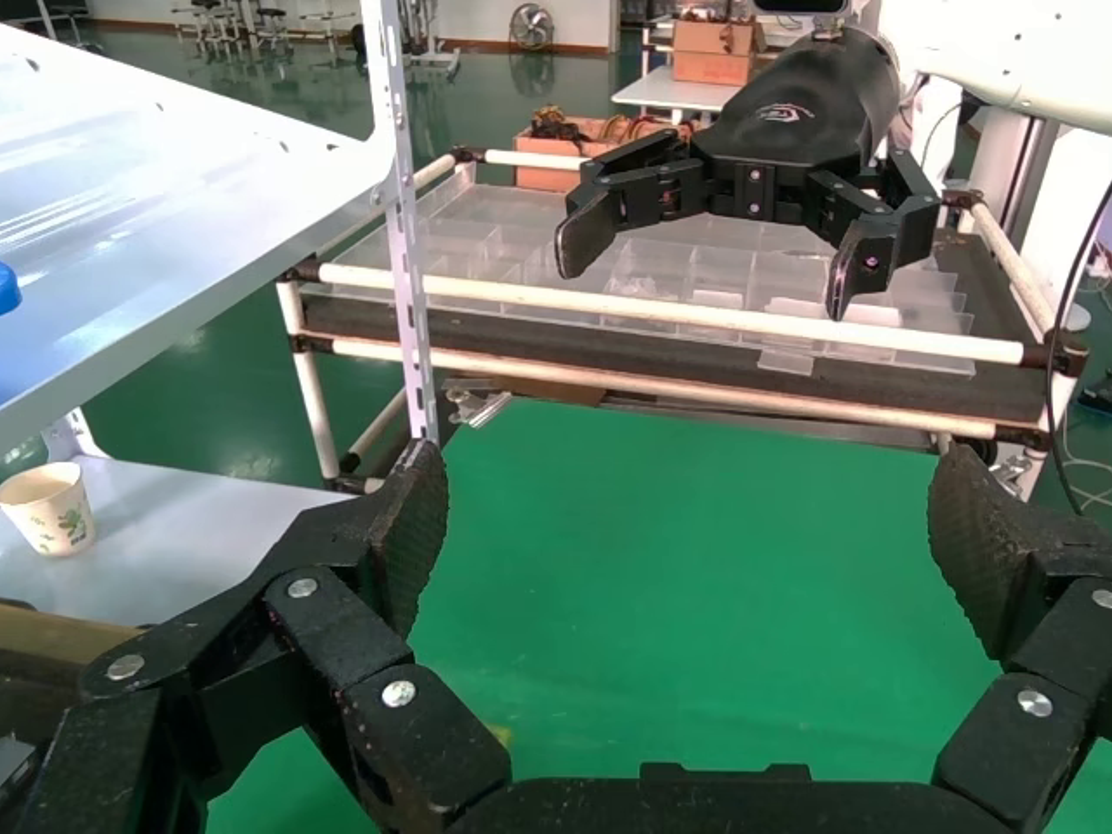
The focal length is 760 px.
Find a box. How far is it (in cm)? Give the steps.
Pixel: (718, 47)
Edges: (674, 52), (756, 54)
Size in pixels = √((756 − 674)² + (54 − 52)²) = 82 px
Physical size ≈ 45.5 cm
Depth = focal length × physical size ÷ size in pixels = 760 × 45.5 ÷ 82 = 421.7 cm
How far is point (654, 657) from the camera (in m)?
0.582
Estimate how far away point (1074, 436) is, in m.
2.318
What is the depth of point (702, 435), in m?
0.837
